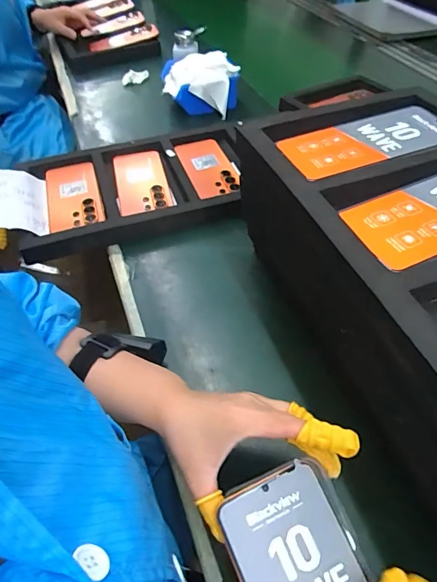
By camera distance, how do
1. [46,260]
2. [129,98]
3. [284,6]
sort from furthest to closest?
[284,6], [129,98], [46,260]

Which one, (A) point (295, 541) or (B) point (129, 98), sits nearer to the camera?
(A) point (295, 541)

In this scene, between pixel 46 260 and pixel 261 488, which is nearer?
pixel 261 488

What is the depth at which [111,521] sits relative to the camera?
0.787 feet

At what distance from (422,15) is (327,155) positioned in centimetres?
115.0

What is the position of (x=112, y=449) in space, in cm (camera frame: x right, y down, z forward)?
(-7.0, 10.5, 27.5)

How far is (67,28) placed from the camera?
39.78 inches

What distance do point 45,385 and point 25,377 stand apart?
0.02 metres

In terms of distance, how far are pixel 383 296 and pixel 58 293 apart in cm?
30.4

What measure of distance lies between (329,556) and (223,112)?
0.74 meters

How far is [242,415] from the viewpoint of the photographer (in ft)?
0.98

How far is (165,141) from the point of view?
2.314ft

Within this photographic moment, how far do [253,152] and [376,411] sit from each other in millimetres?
250

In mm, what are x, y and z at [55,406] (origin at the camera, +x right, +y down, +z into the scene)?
(-106, 75, 272)

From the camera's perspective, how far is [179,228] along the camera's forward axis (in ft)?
1.89

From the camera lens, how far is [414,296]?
26.0 cm

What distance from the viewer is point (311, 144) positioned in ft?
1.33

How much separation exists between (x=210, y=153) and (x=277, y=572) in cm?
59.2

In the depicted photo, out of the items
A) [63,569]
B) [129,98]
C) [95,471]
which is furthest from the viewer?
[129,98]

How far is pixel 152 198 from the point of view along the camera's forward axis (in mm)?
618

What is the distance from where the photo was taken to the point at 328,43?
122.2 cm

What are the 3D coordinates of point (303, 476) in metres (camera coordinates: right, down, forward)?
(0.060, 0.131, 0.295)

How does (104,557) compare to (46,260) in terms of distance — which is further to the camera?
(46,260)
